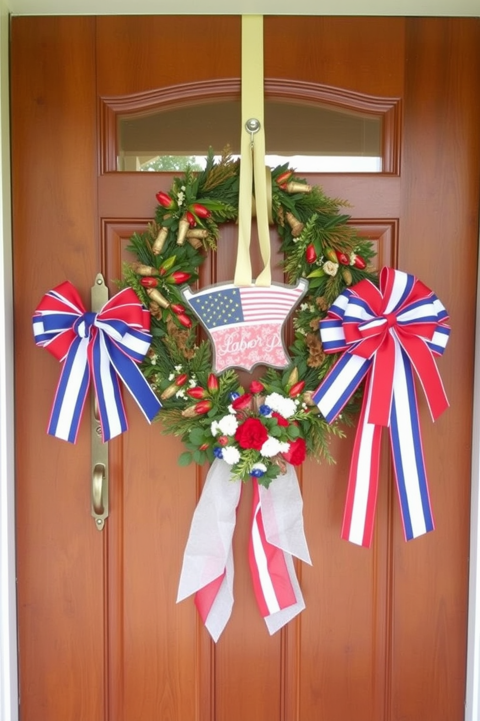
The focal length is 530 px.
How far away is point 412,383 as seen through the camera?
1.13 metres

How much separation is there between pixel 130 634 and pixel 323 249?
3.27 ft

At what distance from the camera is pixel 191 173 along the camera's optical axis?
1142 mm

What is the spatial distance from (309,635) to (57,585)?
24.1 inches

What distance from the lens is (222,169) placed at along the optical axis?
1133mm

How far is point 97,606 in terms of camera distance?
125cm

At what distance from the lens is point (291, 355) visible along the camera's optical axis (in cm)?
119

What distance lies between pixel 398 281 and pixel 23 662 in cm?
123

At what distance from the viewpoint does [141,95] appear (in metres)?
1.18

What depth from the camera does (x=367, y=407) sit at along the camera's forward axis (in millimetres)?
1113

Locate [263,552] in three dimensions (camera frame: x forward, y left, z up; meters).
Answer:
(1.18, -0.05, -0.43)

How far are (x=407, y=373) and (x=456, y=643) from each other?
67cm

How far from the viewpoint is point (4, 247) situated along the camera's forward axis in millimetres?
1159

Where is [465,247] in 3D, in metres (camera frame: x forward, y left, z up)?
(1.21, -0.52, 0.26)

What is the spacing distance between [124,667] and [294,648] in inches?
16.1

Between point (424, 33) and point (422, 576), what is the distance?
1245 millimetres

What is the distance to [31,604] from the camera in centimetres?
125

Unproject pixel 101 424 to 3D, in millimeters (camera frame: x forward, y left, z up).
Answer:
(1150, 303, -140)
